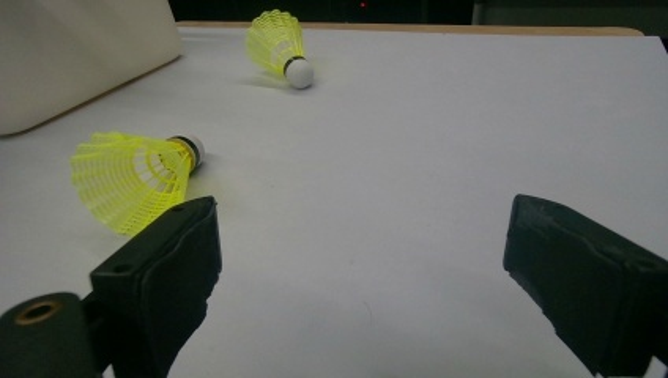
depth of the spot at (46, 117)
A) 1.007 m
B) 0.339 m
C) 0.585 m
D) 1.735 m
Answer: B) 0.339 m
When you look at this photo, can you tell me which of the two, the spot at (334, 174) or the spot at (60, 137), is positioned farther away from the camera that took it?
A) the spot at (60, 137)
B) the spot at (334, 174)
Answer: A) the spot at (60, 137)
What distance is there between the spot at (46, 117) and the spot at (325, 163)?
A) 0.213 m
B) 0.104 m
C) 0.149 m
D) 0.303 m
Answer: D) 0.303 m
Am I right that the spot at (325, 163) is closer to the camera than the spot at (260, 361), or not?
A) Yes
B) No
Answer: B) No
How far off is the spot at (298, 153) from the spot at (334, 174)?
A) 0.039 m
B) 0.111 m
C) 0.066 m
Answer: A) 0.039 m
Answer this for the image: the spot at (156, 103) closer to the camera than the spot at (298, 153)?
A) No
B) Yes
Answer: A) No
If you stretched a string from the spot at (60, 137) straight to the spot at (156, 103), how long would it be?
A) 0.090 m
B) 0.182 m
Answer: A) 0.090 m
